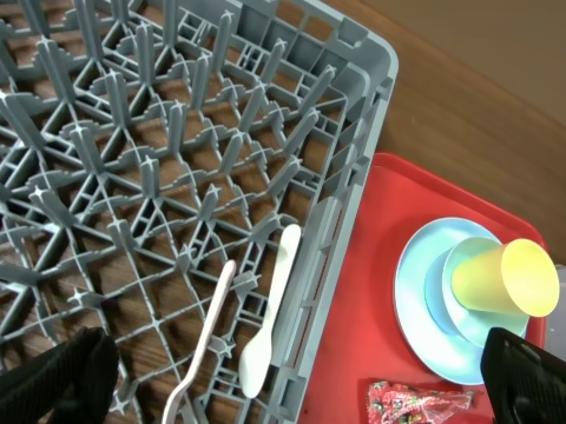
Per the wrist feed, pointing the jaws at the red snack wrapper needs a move down.
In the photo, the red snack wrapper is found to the right of the gripper.
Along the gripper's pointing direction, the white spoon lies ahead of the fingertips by 19.9 centimeters.
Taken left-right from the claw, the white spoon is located 2.3 centimeters to the left.
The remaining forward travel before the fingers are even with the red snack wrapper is 19.3 centimeters.
